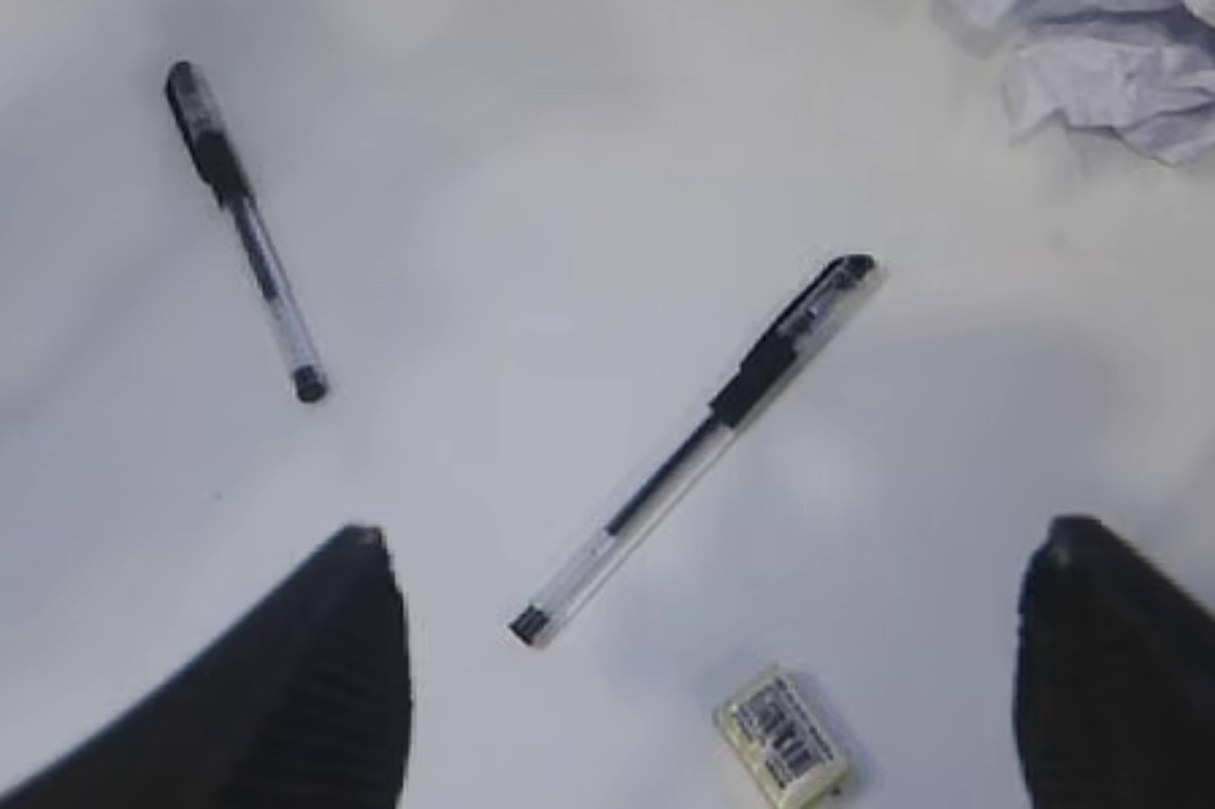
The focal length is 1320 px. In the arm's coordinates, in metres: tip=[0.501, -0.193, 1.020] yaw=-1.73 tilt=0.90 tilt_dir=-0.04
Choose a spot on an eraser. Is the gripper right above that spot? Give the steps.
Eraser: pixel (780, 742)
Spot straight below the gripper: (822, 803)
Offset right in the picture ≈ -0.009 m
Offset up in the picture ≈ 0.015 m
Picture right, in the arm's axes = (cos(yaw), sin(yaw)) = (cos(-1.73), sin(-1.73)) = (-0.159, -0.987)
Picture up, in the arm's axes = (-sin(yaw), cos(yaw)) = (0.987, -0.159)
Move = offset right × picture right + offset up × picture up = -0.009 × (-0.159, -0.987) + 0.015 × (0.987, -0.159) = (0.016, 0.006) m
Goal = tip + move = (0.501, -0.193) + (0.016, 0.006) = (0.517, -0.187) m
Distance to move = √(0.016² + 0.006²) = 0.017 m
Lined up (within 0.02 m)? 0.017 < 0.02, so yes
